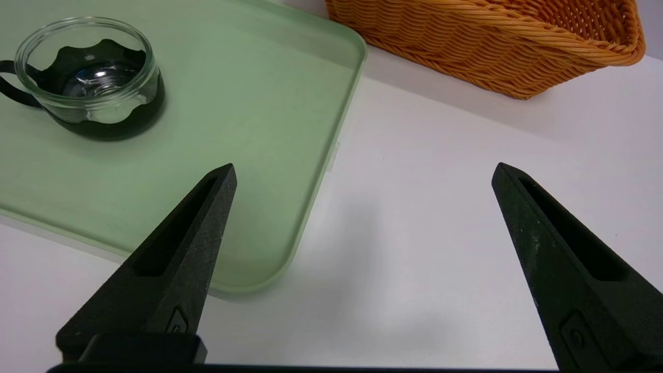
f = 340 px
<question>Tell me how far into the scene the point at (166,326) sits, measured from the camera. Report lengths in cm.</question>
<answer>6.6 cm</answer>
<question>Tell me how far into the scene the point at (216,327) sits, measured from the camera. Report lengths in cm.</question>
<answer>19.8 cm</answer>
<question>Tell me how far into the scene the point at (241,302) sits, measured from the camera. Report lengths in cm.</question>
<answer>20.7 cm</answer>
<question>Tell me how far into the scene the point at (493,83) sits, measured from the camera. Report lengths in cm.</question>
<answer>32.9 cm</answer>
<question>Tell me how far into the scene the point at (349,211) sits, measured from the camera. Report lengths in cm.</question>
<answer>24.9 cm</answer>
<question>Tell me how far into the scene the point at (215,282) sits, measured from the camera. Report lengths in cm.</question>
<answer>20.8 cm</answer>
